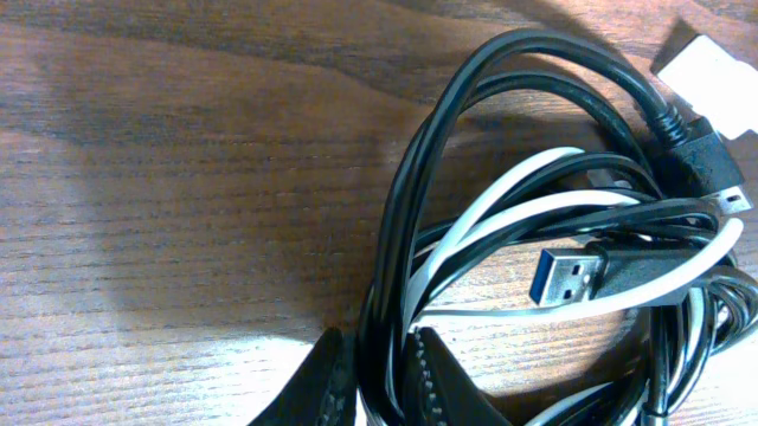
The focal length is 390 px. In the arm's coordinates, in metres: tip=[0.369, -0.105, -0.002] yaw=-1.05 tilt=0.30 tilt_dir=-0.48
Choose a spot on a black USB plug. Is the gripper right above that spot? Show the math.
Black USB plug: at (590, 272)
Spot straight below the gripper: (378, 349)
Error right in the picture ≈ 0.043 m
Error up in the picture ≈ 0.023 m
Picture right, in the arm's axes = (cos(yaw), sin(yaw)) = (cos(-1.05), sin(-1.05)) = (0.498, -0.867)
Picture up, in the arm's axes = (-sin(yaw), cos(yaw)) = (0.867, 0.498)
Move = error right × picture right + error up × picture up = 0.043 × (0.498, -0.867) + 0.023 × (0.867, 0.498) = (0.041, -0.026) m
Goal = tip + move = (0.369, -0.105) + (0.041, -0.026) = (0.410, -0.131) m
Length of the move = √(0.041² + (-0.026)²) = 0.049 m
Lined up (within 0.02 m)? 0.049 ≥ 0.02, so no
